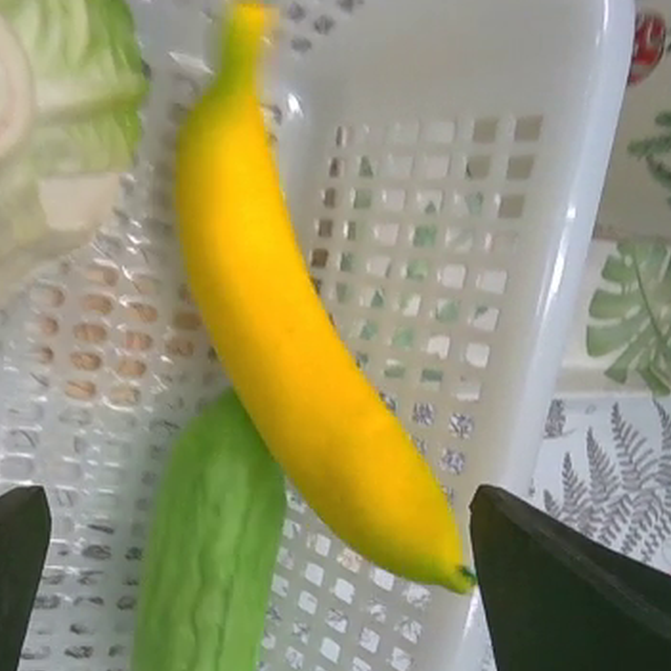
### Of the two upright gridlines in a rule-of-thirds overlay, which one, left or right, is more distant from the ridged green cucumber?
Right

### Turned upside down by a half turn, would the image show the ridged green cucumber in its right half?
Yes

